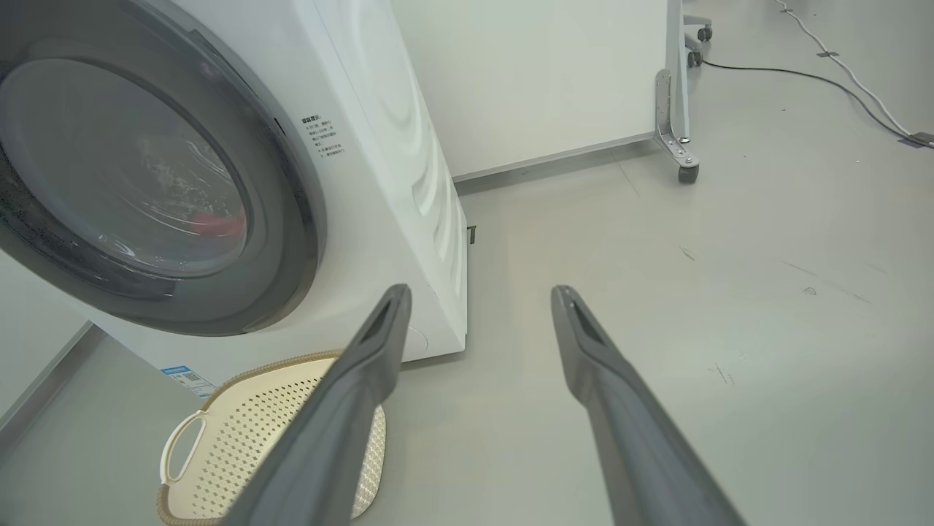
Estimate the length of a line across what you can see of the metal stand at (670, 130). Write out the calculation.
Physical span ≈ 26.1 cm
Edges: (656, 87), (687, 183)
Span in pixels = √((687 - 656)² + (183 - 87)²) = 101 px
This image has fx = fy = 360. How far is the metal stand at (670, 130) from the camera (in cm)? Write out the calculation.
Depth = focal length × physical span / span in pixels = 360 × 26.1 / 101 = 93.0 cm
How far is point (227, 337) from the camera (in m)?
0.591
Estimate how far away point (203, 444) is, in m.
0.524
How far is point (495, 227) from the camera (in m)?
0.941
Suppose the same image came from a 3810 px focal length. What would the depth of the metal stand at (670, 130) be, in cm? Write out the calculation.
Depth = focal length × physical span / span in pixels = 3810 × 26.1 / 101 = 984.6 cm
